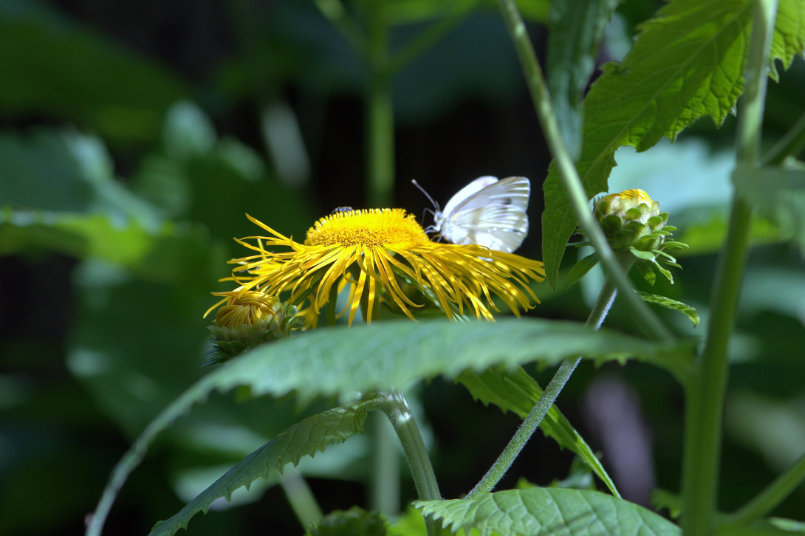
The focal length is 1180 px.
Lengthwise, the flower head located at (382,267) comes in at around 2.8 inches.
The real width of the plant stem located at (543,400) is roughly 0.1 inches.
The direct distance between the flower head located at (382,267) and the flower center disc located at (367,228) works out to 0.5 inches.
